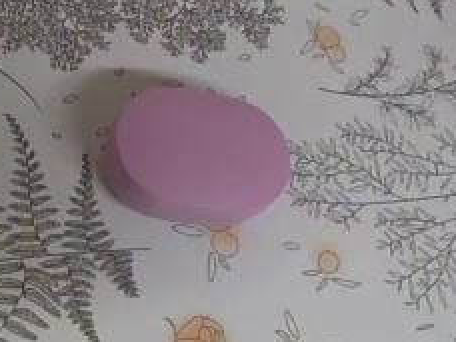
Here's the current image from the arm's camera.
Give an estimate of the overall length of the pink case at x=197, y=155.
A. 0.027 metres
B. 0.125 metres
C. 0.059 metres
C
